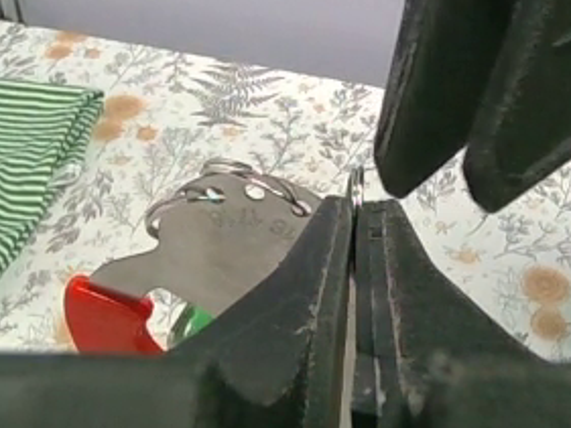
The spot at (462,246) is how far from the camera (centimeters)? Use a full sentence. The spot at (462,246) sits 66.0 cm from the camera.
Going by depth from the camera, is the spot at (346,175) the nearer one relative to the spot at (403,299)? No.
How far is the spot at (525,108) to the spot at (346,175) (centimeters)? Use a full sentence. A string stretched from the spot at (525,108) to the spot at (346,175) would measure 58.3 cm.
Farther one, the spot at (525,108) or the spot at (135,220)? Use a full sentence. Of the spot at (525,108) and the spot at (135,220), the one with the larger depth is the spot at (135,220).
